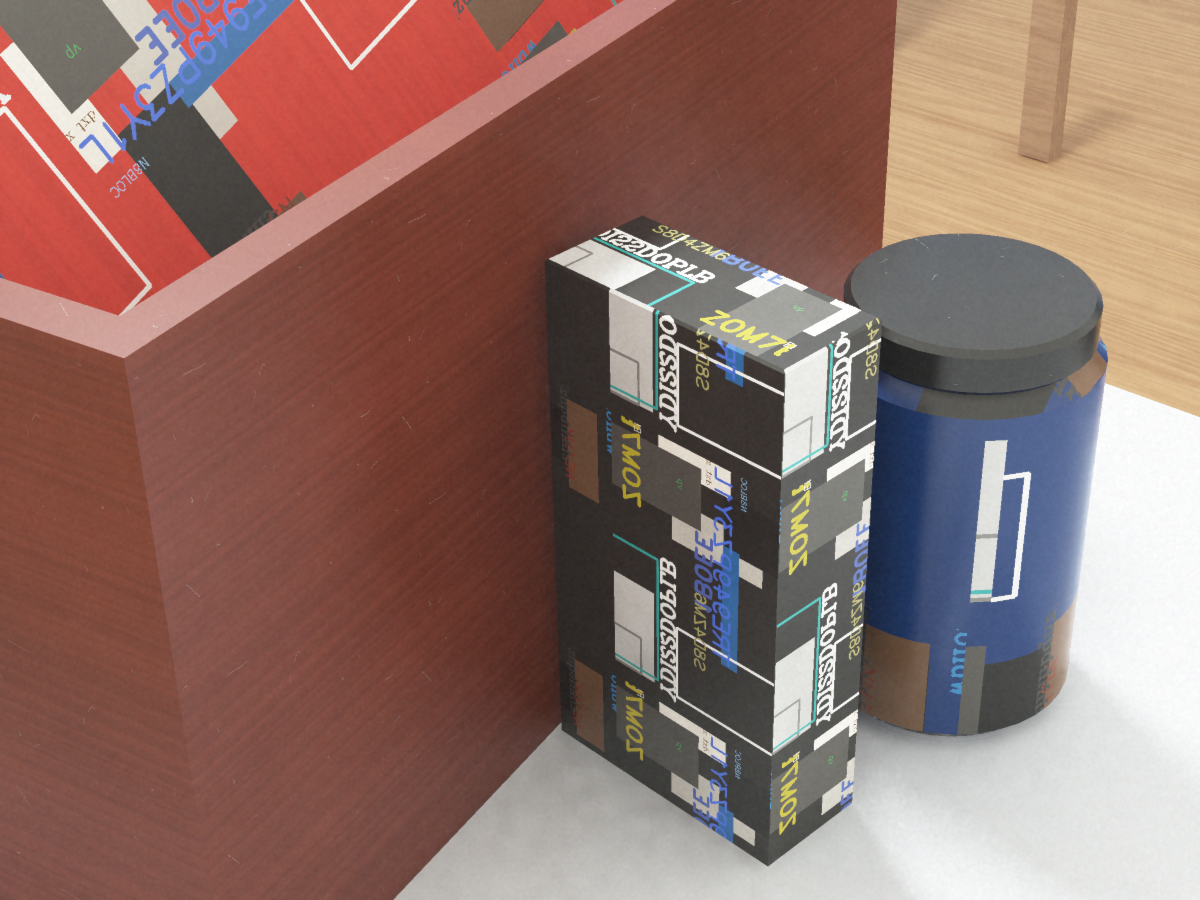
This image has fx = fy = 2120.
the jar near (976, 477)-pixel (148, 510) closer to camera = pixel (148, 510)
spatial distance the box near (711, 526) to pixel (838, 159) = 22.3 centimeters
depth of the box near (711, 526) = 58.4 centimeters
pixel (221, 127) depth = 62.5 centimeters
